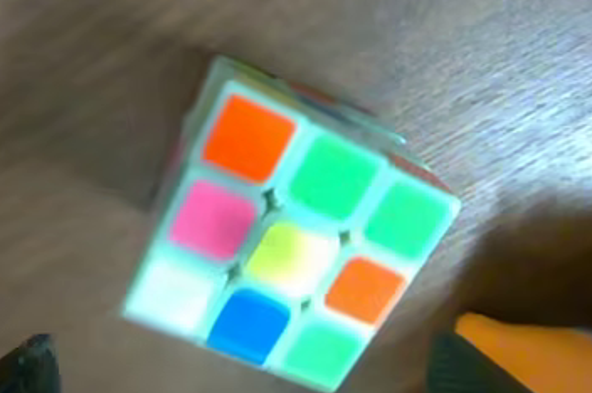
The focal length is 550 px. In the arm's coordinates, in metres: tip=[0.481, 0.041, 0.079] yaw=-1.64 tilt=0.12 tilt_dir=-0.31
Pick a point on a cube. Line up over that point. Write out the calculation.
Cube: at (306, 214)
Spot straight below the gripper: (225, 284)
Gap right in the image ≈ 0.017 m
Gap up in the image ≈ 0.017 m
Image right, in the arm's axes = (cos(yaw), sin(yaw)) = (cos(-1.64), sin(-1.64)) = (-0.069, -0.998)
Image up, in the arm's axes = (-sin(yaw), cos(yaw)) = (0.998, -0.069)
Move = gap right × image right + gap up × image up = 0.017 × (-0.069, -0.998) + 0.017 × (0.998, -0.069) = (0.016, -0.018) m
Goal = tip + move = (0.481, 0.041) + (0.016, -0.018) = (0.497, 0.023) m
Length of the move = √(0.016² + (-0.018)²) = 0.024 m
Lined up before moving (within 0.02 m)? 0.024 ≥ 0.02, so no
